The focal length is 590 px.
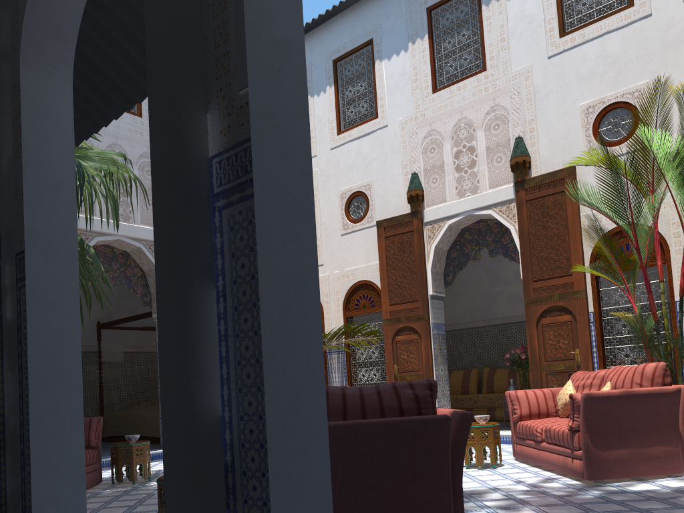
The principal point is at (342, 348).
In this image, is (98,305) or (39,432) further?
(98,305)

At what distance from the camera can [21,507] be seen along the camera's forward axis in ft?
6.63

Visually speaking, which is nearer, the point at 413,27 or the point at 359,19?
the point at 413,27

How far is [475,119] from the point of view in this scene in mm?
6008

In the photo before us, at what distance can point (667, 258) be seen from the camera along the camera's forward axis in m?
4.84

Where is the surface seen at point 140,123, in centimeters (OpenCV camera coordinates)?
(-222, -248, 645)

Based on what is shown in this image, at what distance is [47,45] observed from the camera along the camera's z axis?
1.69 m

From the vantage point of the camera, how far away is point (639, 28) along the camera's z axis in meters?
5.00

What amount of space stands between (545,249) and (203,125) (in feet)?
15.5

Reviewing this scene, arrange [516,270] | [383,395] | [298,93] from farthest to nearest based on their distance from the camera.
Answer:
[516,270], [383,395], [298,93]

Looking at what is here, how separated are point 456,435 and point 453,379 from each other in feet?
21.3

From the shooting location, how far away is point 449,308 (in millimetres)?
8823

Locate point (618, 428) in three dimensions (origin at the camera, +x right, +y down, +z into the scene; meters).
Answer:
(1.64, 0.47, 3.47)

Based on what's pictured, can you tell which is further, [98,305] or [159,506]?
[98,305]

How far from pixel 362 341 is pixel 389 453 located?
3.89 m

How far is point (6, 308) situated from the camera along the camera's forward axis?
6.97 ft

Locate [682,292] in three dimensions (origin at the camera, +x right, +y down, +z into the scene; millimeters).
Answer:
(2357, -388, 4051)

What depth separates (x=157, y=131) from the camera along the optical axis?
1.22m

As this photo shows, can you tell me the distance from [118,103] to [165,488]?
98.2 inches

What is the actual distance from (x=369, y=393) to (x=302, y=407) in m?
1.07

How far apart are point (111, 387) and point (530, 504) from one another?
7.35 metres

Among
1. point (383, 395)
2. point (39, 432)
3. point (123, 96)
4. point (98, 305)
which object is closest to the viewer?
point (39, 432)

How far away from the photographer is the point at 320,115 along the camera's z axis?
745cm
